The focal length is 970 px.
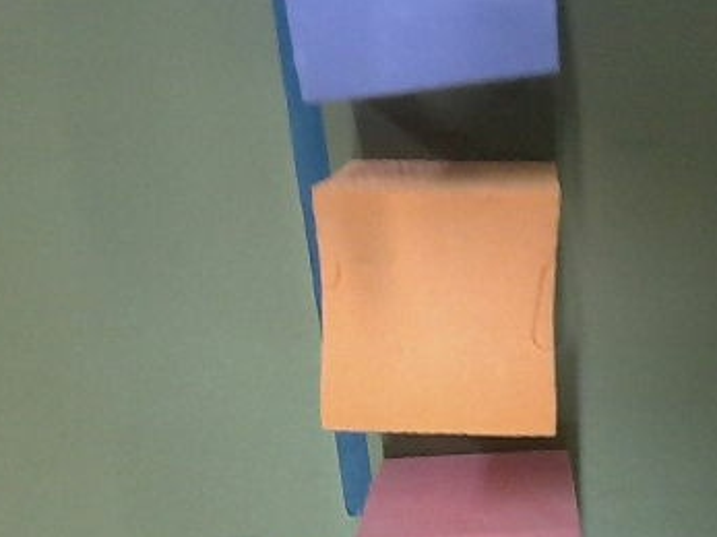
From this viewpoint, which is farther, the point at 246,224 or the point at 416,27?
the point at 246,224

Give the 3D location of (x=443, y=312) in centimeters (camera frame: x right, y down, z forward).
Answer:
(2.0, 1.1, 23.3)

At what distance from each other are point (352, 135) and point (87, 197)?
8.2 centimetres

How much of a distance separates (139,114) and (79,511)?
132mm

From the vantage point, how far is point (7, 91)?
0.300 meters

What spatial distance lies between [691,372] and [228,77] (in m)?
0.162

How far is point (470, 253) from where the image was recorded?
0.750 feet

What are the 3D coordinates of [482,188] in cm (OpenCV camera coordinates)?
(2.9, -1.9, 22.7)

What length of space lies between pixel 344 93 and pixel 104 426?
15.4 centimetres

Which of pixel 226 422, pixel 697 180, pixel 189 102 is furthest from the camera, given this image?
pixel 226 422

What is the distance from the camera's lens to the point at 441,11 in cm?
21.4

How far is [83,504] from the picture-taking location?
32.7cm

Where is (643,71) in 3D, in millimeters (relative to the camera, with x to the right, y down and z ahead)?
(80, -56, 267)

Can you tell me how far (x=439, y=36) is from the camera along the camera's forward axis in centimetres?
21.5

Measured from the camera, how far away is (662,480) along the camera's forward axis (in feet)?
0.959

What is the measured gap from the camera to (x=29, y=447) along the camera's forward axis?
0.326 m

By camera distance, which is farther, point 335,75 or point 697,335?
point 697,335

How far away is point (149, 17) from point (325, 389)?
0.121 meters

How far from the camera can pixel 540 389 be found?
233mm

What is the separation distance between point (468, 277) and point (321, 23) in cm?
6.6

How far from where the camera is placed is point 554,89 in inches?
10.70

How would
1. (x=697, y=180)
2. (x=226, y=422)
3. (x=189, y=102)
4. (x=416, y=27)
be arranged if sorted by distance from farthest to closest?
(x=226, y=422), (x=189, y=102), (x=697, y=180), (x=416, y=27)
